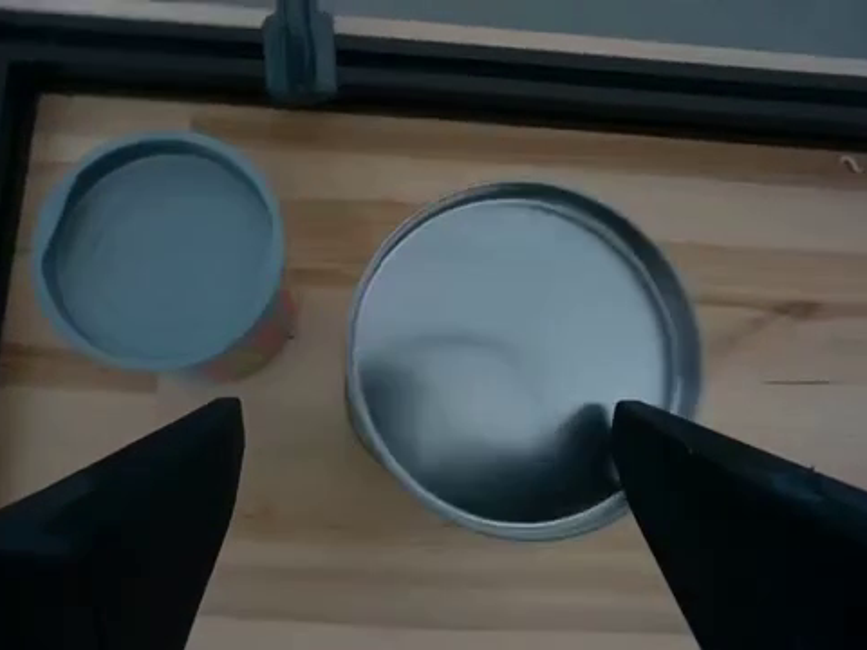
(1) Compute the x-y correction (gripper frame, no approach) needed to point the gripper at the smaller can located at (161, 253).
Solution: left: 70 mm and up: 21 mm
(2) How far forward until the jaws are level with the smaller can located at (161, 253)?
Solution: 58 mm
